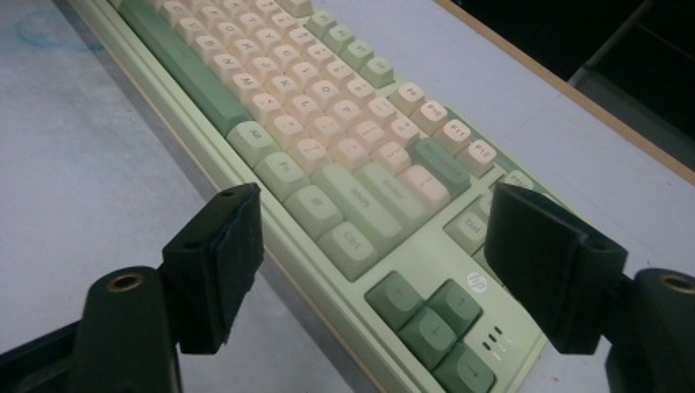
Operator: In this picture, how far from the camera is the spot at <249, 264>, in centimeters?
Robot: About 9.2 centimeters.
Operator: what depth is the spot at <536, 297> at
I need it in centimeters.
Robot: 8.3 centimeters, roughly.
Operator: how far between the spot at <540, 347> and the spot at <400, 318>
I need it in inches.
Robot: Best guess: 2.6 inches.
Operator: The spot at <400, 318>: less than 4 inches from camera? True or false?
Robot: False
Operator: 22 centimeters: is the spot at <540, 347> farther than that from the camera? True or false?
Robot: False
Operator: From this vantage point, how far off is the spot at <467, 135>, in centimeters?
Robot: The depth is 20.6 centimeters.
